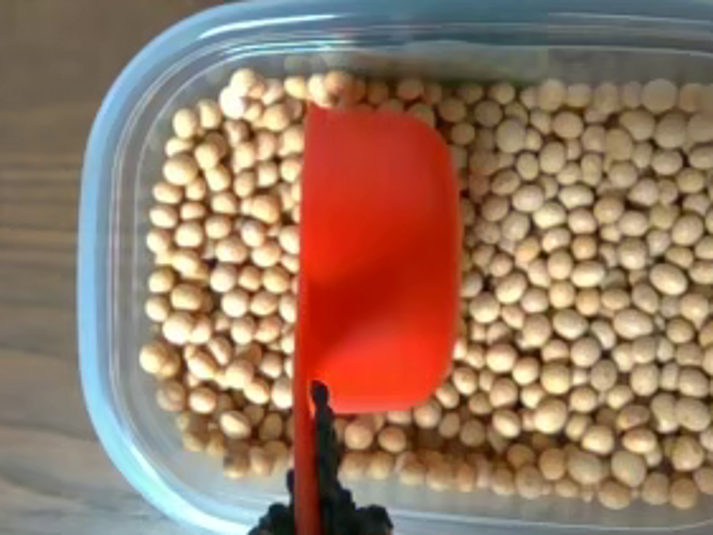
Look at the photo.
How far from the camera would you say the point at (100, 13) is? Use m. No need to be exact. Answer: about 0.25 m
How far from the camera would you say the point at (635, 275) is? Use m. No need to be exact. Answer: about 0.19 m
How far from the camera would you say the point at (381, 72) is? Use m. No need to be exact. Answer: about 0.18 m
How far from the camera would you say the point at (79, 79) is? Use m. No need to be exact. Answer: about 0.25 m
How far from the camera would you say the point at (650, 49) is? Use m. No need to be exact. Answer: about 0.17 m
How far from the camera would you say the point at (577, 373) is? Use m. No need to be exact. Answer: about 0.19 m
